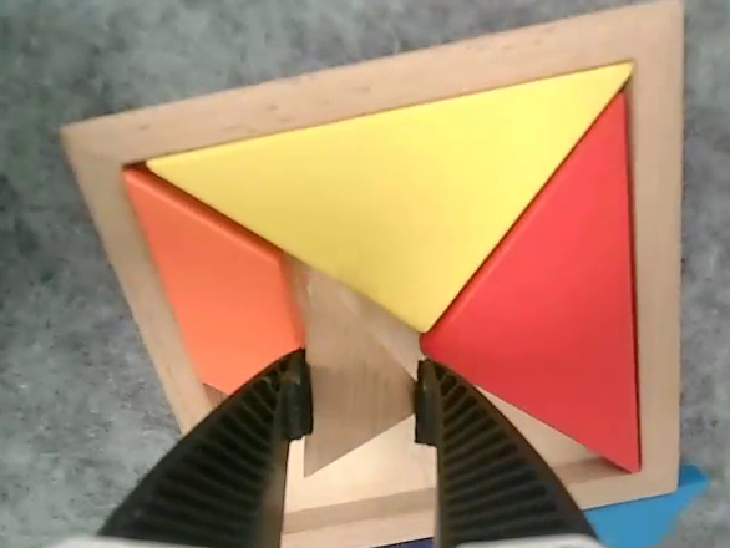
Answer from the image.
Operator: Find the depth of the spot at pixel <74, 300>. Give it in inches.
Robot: 5.3 in
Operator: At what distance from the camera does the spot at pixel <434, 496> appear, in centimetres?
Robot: 15.4 cm
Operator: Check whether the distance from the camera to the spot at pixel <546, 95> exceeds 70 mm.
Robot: yes
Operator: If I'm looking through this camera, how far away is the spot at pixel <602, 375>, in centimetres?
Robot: 13.6 cm
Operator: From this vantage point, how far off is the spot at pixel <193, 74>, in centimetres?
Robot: 11.8 cm
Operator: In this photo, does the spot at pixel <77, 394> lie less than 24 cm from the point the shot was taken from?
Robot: yes
